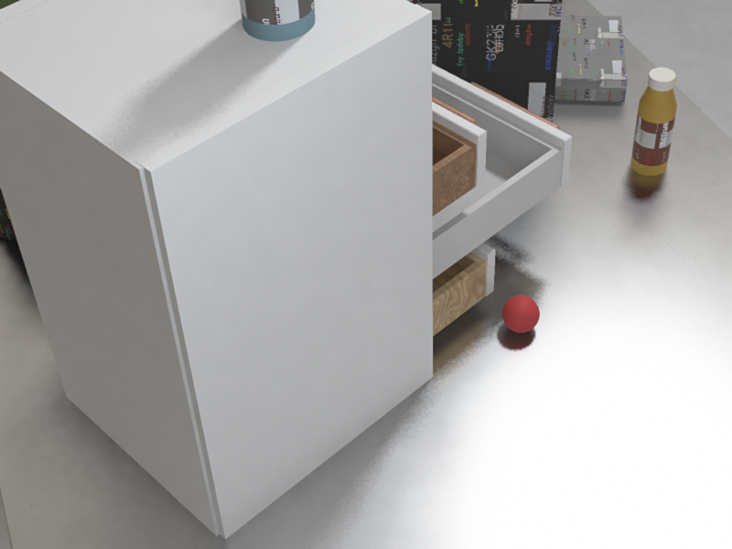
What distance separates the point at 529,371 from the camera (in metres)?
1.262

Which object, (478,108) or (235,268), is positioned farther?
(478,108)

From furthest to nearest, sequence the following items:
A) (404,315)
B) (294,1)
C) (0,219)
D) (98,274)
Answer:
(0,219)
(404,315)
(98,274)
(294,1)

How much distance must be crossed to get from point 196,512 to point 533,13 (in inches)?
27.80

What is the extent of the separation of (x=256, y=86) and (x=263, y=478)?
0.394m

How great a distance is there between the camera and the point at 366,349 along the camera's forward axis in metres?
1.142

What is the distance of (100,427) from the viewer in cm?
122.9

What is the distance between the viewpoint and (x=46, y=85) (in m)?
0.912

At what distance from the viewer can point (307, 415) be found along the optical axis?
3.690ft

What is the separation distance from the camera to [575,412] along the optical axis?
4.003 ft

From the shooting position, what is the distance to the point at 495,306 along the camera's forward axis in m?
1.334

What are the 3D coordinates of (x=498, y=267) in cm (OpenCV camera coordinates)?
(15.0, -0.8, 137.9)

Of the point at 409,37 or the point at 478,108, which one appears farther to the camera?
the point at 478,108

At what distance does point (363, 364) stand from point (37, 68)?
1.352 feet

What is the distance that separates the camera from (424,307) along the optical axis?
118.1 cm

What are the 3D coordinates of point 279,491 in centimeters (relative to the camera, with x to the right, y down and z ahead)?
(-8.2, 20.6, 115.4)

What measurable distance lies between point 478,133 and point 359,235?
18.8cm
